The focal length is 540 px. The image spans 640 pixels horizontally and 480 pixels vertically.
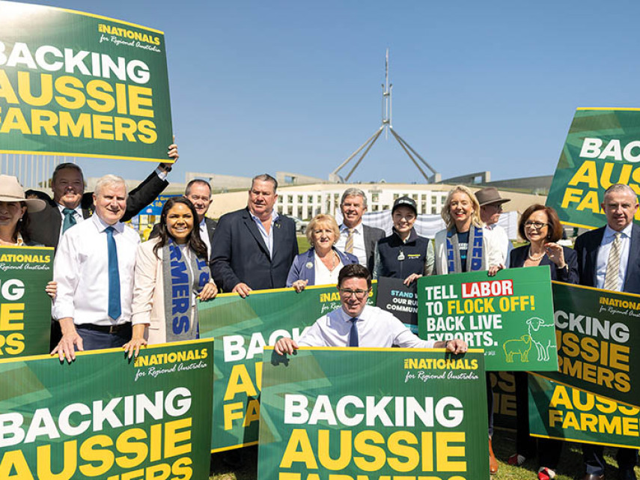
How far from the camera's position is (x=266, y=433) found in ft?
11.5

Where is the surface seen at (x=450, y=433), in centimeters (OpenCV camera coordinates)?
(84, 125, 345)

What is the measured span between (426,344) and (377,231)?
1.94 meters

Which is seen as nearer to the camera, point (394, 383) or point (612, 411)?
point (394, 383)

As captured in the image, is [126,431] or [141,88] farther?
[141,88]

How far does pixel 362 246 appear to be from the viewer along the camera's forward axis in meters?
5.43

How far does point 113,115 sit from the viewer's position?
444 cm

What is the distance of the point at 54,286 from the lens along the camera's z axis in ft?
12.7

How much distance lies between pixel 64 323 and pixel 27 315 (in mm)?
458

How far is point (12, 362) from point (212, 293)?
1465 mm

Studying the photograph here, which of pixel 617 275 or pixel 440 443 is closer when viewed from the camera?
pixel 440 443

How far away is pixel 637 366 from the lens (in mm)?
3940

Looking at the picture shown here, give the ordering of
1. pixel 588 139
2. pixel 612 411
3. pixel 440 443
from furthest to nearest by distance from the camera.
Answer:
pixel 588 139 > pixel 612 411 > pixel 440 443

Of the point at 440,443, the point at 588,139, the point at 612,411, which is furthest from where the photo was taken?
the point at 588,139

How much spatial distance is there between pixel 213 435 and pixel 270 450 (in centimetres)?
98

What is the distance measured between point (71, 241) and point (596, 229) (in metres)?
4.19

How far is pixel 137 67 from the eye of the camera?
460 centimetres

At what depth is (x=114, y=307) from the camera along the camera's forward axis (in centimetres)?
383

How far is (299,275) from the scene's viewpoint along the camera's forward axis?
15.9ft

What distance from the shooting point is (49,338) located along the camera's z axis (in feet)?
13.0

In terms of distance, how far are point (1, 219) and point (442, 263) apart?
361 cm

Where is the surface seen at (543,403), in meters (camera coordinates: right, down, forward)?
(1.88, 1.38, 4.46)

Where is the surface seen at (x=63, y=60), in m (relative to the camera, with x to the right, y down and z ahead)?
(-2.05, -1.43, 4.31)
